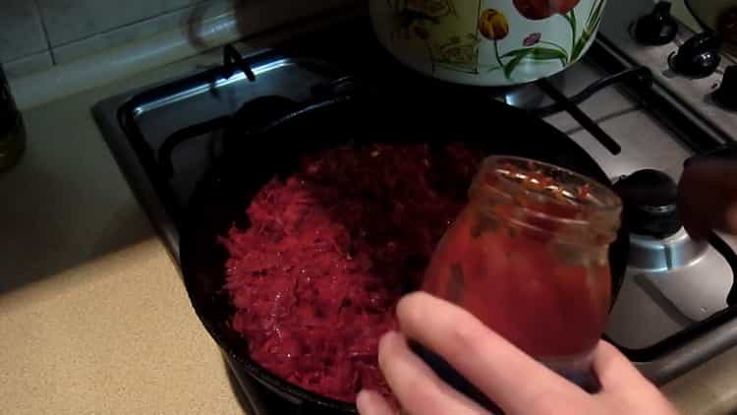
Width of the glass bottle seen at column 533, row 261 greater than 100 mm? no
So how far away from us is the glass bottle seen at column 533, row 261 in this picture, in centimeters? 58.1 cm
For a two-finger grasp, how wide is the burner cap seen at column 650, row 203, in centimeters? 4.9 cm
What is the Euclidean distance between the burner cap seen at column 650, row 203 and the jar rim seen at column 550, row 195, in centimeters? 35.9 cm
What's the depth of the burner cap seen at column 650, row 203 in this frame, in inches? 36.4 in
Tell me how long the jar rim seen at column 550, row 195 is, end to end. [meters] 0.063 m
